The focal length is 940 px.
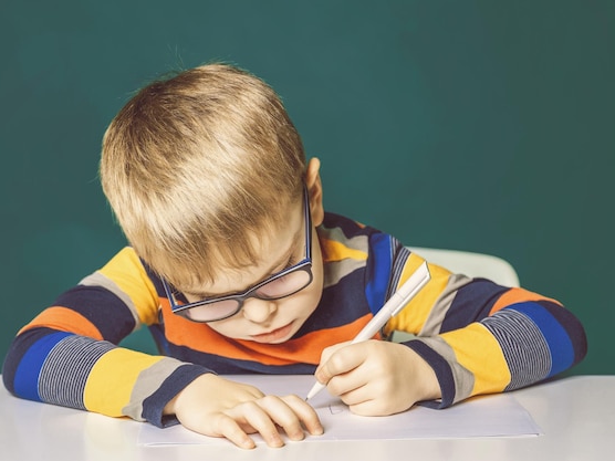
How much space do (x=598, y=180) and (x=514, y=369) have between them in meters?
1.45

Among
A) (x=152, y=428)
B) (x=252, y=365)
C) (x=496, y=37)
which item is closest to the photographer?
(x=152, y=428)

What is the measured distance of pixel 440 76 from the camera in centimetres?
230

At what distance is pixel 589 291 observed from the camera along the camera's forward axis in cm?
238

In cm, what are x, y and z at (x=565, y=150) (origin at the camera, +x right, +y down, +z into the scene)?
(64, -20, 232)

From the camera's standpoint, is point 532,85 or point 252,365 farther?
point 532,85

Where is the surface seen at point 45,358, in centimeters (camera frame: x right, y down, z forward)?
(-29, 14, 105)

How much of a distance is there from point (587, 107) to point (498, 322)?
1.40 metres

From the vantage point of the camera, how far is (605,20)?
2.30 metres

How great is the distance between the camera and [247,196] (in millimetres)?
1007

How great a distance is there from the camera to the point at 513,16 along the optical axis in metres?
2.29

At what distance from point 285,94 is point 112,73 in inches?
16.9

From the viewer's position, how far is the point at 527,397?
3.24 feet

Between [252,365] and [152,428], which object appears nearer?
[152,428]

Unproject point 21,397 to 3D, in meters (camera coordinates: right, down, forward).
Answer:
(-0.31, 0.18, 1.04)

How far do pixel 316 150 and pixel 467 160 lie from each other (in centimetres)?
37

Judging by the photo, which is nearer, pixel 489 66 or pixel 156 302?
pixel 156 302

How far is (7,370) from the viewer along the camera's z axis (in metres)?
1.05

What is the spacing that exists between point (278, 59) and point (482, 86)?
50 cm

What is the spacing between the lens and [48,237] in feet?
7.79

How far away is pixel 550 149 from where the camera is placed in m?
2.31

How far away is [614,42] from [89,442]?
1.86 metres

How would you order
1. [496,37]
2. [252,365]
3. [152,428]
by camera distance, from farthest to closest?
[496,37] > [252,365] > [152,428]
